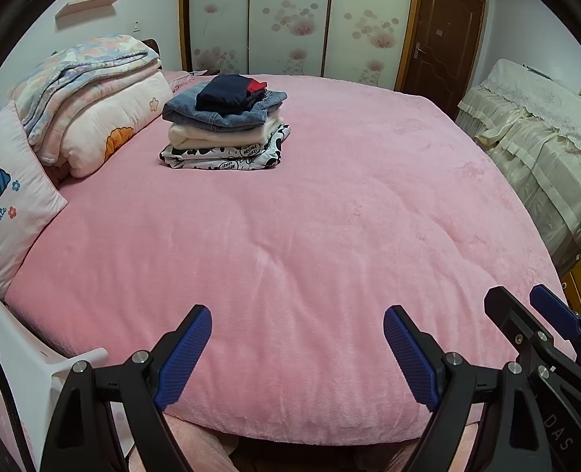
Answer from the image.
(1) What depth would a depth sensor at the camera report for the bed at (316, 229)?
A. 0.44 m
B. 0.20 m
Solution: A. 0.44 m
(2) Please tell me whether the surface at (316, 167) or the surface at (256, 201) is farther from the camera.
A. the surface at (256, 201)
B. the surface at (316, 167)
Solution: B. the surface at (316, 167)
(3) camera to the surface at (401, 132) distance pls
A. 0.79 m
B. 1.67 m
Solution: A. 0.79 m
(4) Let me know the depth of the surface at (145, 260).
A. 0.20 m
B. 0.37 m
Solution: B. 0.37 m
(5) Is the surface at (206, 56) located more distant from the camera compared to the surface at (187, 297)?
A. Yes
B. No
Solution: A. Yes
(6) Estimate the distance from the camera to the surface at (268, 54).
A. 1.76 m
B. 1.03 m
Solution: A. 1.76 m
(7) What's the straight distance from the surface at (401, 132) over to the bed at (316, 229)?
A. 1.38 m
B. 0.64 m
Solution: B. 0.64 m
